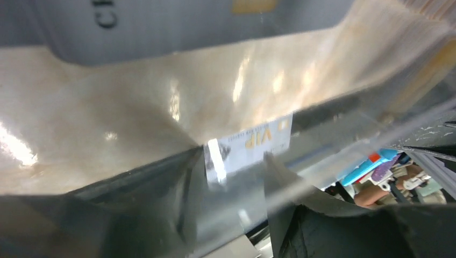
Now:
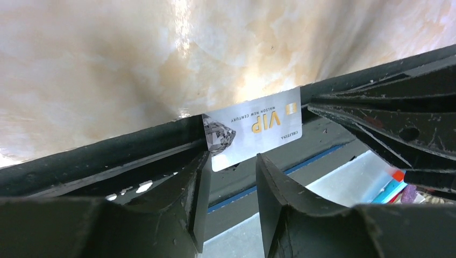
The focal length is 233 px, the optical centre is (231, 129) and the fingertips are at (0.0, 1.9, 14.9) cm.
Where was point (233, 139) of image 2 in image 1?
[228, 155]
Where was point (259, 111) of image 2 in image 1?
[254, 129]
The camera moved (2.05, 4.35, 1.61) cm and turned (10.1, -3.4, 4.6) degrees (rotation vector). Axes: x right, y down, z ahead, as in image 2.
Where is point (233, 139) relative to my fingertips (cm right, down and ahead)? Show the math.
Same point in image 1: (228, 155)
Lens distortion: small
With the camera's turn undone = (228, 155) rotated by (-10.1, 3.4, -4.6) degrees = (246, 197)
Parallax in y = 197 − 139 = 58 px
Pixels from centre = 197 − 129 = 68 px
Depth = (focal length × move down − pixels from centre × move ahead) / parallax = (233 × 4.35 − 68 × 1.61) / 58 = (1013.55 − 109.48) / 58 = 904.07 / 58 = 15.6 cm
Right of the camera = (x − centre x) × depth / focal length = (233 − 231) × 15.6 / 233 = 0.1 cm
Down from the camera = (y − centre y) × depth / focal length = (139 − 129) × 15.6 / 233 = 0.7 cm
Offset = (right, down, depth) − fingertips = (0.1, 0.7, 15.6) − (0.0, 1.9, 14.9) = (0.1, -1.2, 0.7) cm
Between the fingers? maybe
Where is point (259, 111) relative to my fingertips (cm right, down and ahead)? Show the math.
Same point in image 1: (254, 129)
Lens distortion: small
With the camera's turn undone = (254, 129) rotated by (-10.1, 3.4, -4.6) degrees = (270, 168)
Parallax in y = 168 − 111 = 57 px
Pixels from centre = 168 − 129 = 39 px
Depth = (focal length × move down − pixels from centre × move ahead) / parallax = (233 × 4.35 − 39 × 1.61) / 57 = (1013.55 − 62.79) / 57 = 950.76 / 57 = 16.7 cm
Right of the camera = (x − centre x) × depth / focal length = (259 − 231) × 16.7 / 233 = 2.0 cm
Down from the camera = (y − centre y) × depth / focal length = (111 − 129) × 16.7 / 233 = -1.3 cm
Offset = (right, down, depth) − fingertips = (2.0, -1.3, 16.7) − (0.0, 1.9, 14.9) = (2.0, -3.2, 1.8) cm
Between the fingers? no
